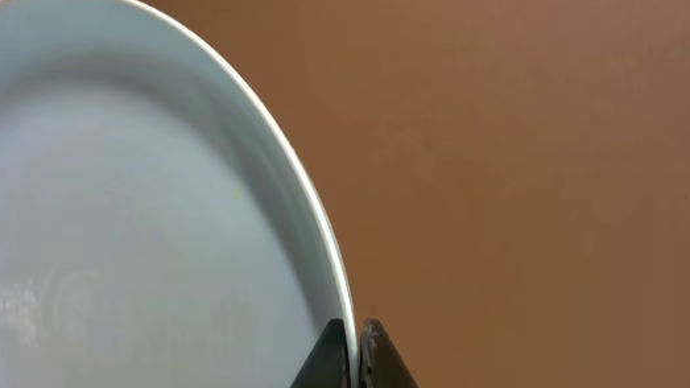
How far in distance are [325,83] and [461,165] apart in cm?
16.3

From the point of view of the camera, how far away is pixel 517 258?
1.252 ft

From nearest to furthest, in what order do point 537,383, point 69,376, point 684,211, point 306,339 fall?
point 306,339
point 69,376
point 684,211
point 537,383

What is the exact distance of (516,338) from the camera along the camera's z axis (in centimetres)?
38.7

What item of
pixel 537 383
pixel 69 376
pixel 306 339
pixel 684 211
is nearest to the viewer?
pixel 306 339

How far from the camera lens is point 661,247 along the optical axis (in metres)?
0.34

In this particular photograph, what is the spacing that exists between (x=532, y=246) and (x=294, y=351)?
319 mm

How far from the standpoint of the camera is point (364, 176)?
0.43 metres

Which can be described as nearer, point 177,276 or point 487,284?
point 177,276

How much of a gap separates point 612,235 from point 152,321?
14.12 inches

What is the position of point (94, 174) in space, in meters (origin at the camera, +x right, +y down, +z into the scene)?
(-0.075, -0.006, 0.129)

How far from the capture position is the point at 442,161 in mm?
402

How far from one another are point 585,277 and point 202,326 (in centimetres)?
34.5

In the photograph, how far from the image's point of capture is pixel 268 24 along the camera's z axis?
46.4cm

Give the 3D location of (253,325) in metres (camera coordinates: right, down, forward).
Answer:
(-0.024, 0.035, 0.116)

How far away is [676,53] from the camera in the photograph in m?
0.33

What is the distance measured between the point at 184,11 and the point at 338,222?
31.4 centimetres

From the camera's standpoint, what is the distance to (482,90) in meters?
0.38

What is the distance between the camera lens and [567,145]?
360 mm

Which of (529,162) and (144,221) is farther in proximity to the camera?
(529,162)

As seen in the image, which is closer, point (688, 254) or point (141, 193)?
point (141, 193)

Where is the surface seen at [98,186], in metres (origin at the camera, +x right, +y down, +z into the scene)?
(-0.074, -0.002, 0.129)

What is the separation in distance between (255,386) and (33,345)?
8.1 centimetres
